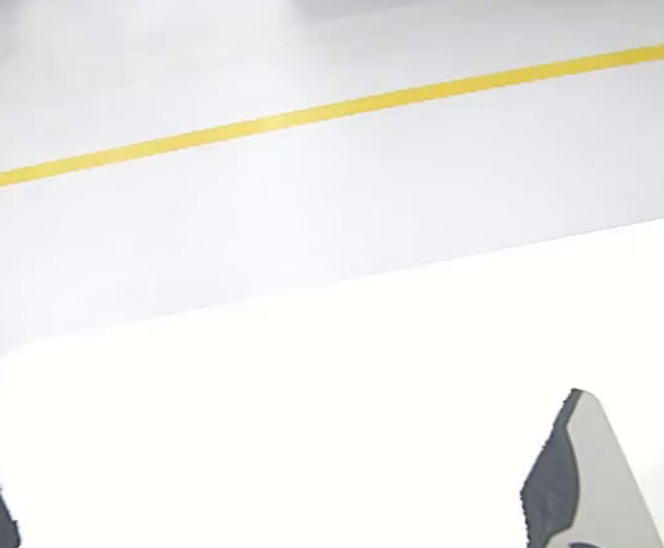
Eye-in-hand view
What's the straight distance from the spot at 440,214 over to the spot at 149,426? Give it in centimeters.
approx. 129.4 cm
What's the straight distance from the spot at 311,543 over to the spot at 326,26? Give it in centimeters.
approx. 240.1 cm
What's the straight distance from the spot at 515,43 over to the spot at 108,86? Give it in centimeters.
approx. 145.2 cm
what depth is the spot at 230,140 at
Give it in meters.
approx. 1.949 m
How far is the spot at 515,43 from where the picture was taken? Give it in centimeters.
approx. 220.7 cm
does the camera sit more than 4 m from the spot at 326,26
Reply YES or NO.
NO
